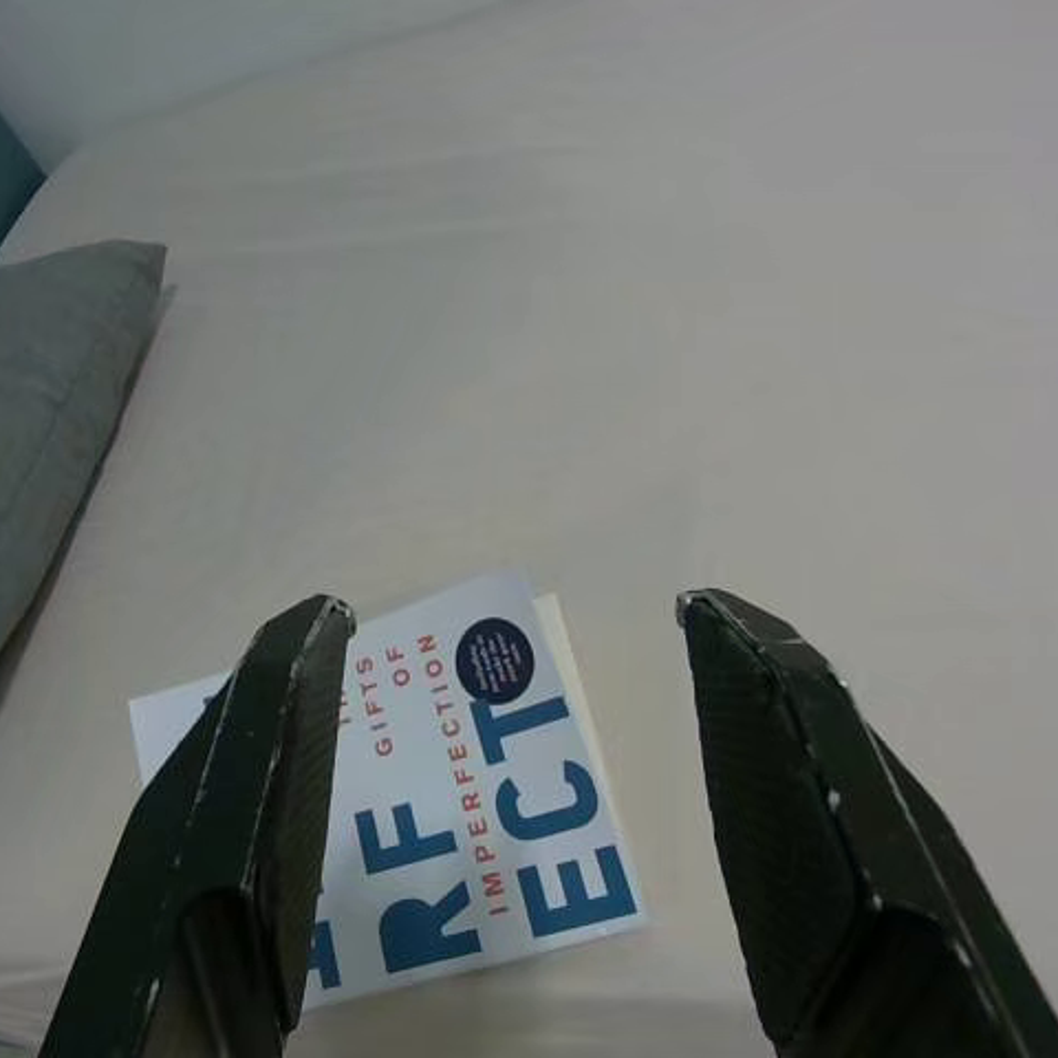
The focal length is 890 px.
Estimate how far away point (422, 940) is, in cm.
34.7
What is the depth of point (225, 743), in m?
0.077
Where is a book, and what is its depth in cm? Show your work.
Position in the image: (474, 843)
Edge pixels: (389, 614), (477, 966)
Apparent span = sqrt((477 - 389)**2 + (966 - 614)**2) = 363 px
Real span ~ 14.5 cm
Distance = focal length * real span / apparent span = 890 * 14.5 / 363 = 35.6 cm
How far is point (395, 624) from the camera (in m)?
0.389
